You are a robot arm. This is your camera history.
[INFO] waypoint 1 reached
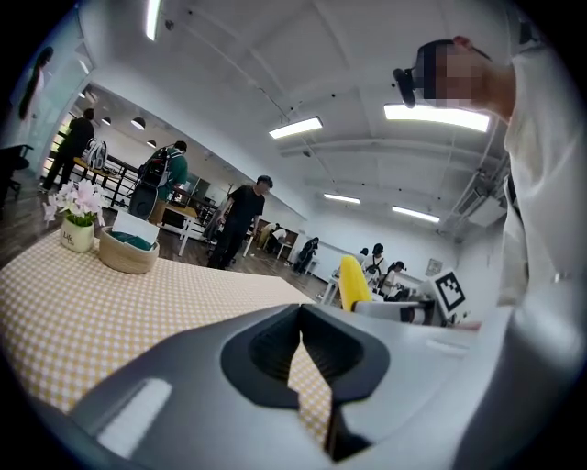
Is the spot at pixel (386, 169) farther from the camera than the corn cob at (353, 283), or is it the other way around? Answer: spot at pixel (386, 169)
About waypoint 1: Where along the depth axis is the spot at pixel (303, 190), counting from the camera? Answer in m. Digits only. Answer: 5.45
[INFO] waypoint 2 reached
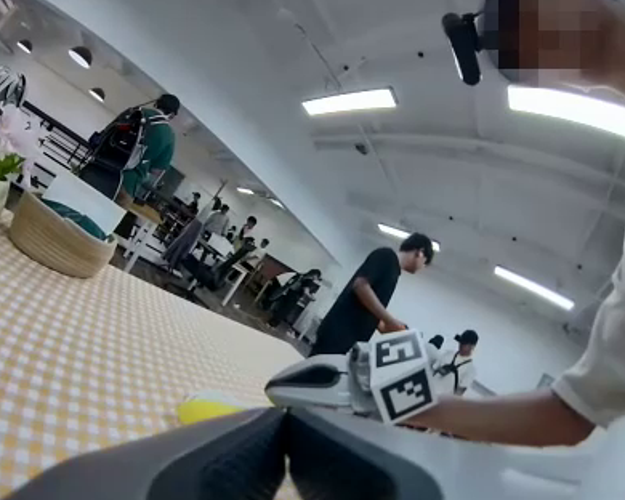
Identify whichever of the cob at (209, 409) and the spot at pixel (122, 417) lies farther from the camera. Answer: cob at (209, 409)
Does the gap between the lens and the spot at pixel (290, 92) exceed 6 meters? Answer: no
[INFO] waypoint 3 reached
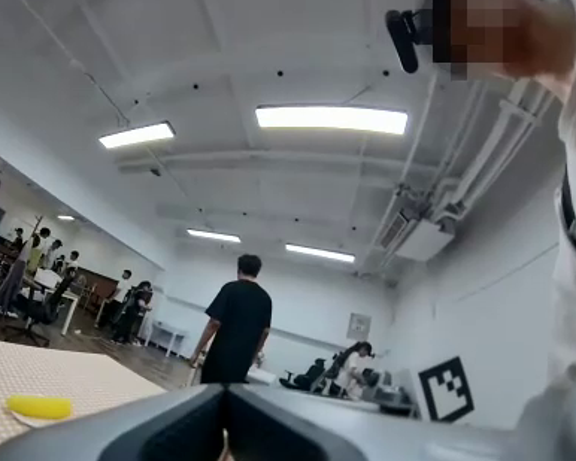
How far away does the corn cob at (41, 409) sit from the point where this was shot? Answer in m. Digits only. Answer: 0.19
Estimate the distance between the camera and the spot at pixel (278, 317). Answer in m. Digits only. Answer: 4.85
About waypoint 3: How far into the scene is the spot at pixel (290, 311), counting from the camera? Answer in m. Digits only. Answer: 4.92
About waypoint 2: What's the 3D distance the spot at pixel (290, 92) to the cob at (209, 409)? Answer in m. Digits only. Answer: 4.49
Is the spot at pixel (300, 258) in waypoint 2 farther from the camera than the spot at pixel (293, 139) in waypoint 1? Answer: yes
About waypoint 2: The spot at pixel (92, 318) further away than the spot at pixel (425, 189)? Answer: no
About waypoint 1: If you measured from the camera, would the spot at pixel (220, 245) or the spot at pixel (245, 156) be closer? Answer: spot at pixel (220, 245)
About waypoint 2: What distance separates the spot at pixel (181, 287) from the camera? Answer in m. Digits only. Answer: 2.83
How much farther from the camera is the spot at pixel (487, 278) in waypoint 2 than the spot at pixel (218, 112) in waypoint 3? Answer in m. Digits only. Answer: 1.32
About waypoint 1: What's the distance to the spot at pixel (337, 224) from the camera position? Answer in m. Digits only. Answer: 5.18
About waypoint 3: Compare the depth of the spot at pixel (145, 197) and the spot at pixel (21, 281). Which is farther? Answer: spot at pixel (145, 197)
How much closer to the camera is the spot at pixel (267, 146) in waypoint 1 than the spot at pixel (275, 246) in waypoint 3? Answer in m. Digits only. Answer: 1.62
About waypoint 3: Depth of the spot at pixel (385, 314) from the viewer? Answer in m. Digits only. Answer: 4.97
